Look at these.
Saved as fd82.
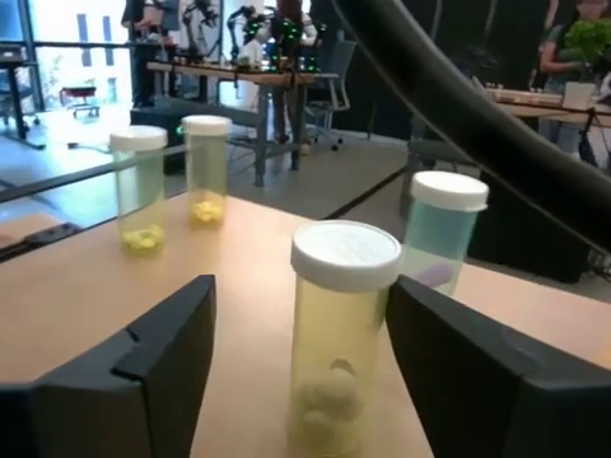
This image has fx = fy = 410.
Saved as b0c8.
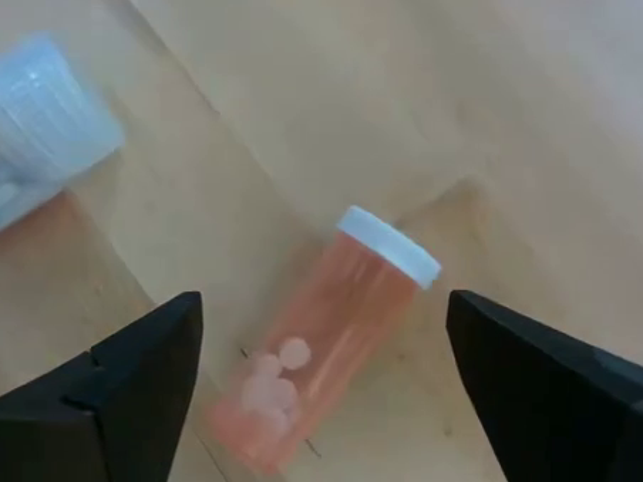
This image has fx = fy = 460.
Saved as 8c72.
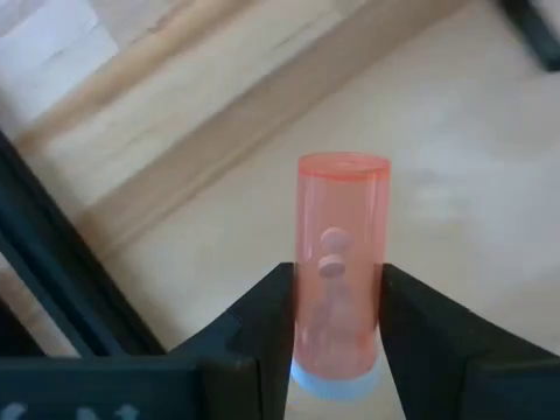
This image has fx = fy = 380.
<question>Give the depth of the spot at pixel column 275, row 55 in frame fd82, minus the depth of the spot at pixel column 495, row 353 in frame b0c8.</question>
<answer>3.11 m</answer>
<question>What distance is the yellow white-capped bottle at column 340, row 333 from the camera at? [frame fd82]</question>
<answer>0.11 m</answer>
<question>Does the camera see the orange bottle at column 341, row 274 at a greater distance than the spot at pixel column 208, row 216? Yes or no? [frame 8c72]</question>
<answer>No</answer>
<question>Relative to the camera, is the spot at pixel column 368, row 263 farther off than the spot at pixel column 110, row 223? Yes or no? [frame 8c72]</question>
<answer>No</answer>
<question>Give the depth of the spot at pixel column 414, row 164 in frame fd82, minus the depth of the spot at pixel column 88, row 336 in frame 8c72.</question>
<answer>2.72 m</answer>
